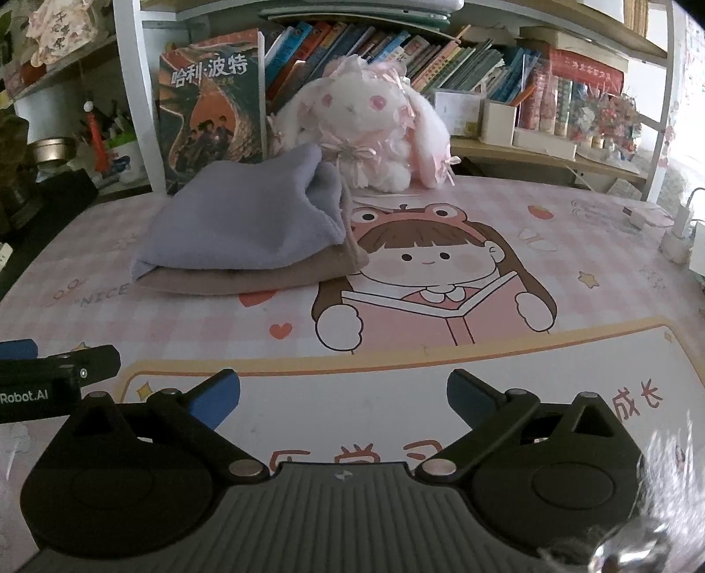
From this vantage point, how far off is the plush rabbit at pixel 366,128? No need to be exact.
35 cm
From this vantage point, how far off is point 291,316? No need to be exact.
25 cm
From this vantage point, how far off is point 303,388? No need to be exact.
20 cm
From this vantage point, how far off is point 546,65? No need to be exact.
38 cm
